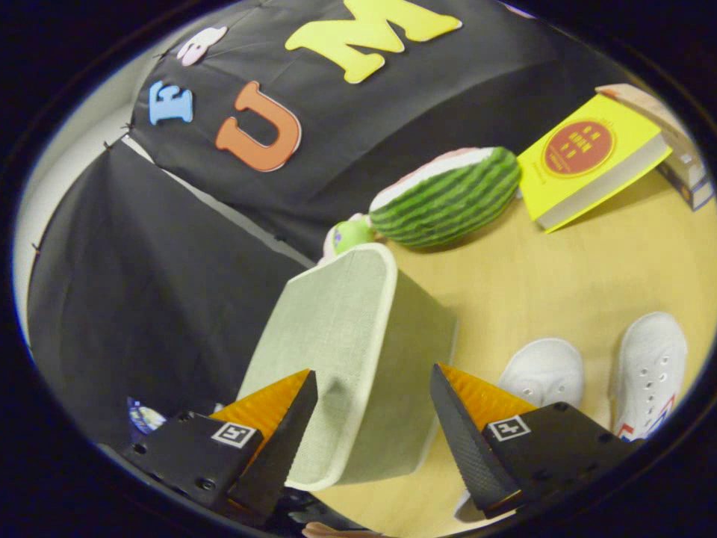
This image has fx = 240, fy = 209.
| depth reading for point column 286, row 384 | 118 mm |
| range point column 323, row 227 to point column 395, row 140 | 469 mm |
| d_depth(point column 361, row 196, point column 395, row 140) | 189 mm |
